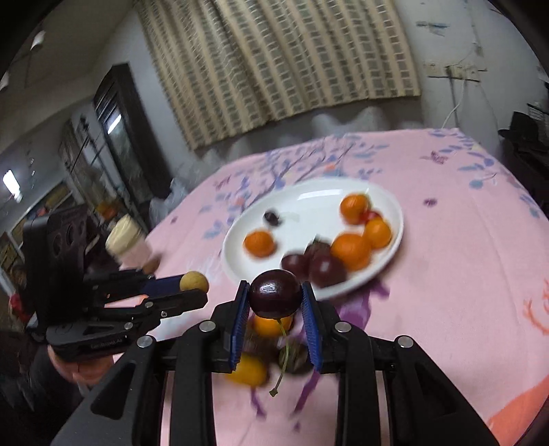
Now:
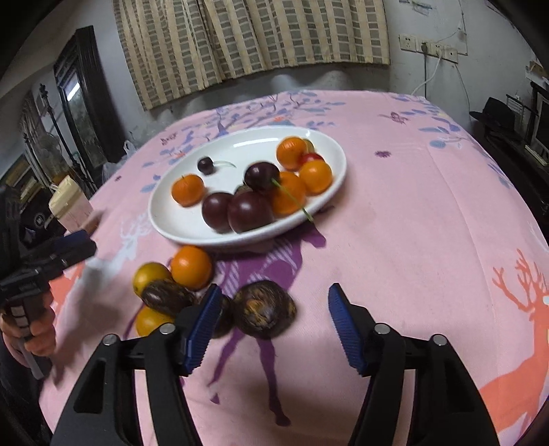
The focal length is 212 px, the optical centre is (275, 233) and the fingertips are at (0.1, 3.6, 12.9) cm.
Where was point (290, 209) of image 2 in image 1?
[361, 266]
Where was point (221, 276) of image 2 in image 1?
[301, 324]
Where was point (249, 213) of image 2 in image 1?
[328, 272]
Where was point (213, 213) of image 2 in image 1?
[294, 271]
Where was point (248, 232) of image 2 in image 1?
[328, 289]
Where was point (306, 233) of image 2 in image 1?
[374, 286]
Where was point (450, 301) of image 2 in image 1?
[489, 334]
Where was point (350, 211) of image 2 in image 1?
[408, 262]
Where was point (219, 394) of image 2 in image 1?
[300, 423]
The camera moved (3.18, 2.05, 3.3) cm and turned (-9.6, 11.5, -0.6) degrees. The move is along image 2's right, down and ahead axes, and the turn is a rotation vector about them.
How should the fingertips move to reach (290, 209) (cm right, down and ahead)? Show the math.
Same point in image 1: (361, 266)
Lens distortion: too large to triangulate
Estimated depth ≈ 19.6 cm
Right of the camera = (x - centre x) × depth / focal length = (290 - 275) × 19.6 / 212 = 1.4 cm
Down from the camera = (y - centre y) × depth / focal length = (209 - 233) × 19.6 / 212 = -2.2 cm
From the fingertips = (right, down, depth) - fingertips = (1.4, -2.2, 19.6) - (0.1, 3.6, 12.9) = (1.3, -5.8, 6.7) cm
Is that point where the fingertips would close? no
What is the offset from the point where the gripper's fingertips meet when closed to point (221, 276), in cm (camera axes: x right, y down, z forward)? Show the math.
Same point in image 1: (301, 324)
Lens distortion: too large to triangulate
Estimated depth ≈ 18.6 cm
Right of the camera ≈ -4.9 cm
Down from the camera ≈ 3.8 cm
From the fingertips = (right, down, depth) - fingertips = (-4.9, 3.8, 18.6) - (0.1, 3.6, 12.9) = (-5.0, 0.2, 5.7) cm
Is that point where the fingertips would close? no
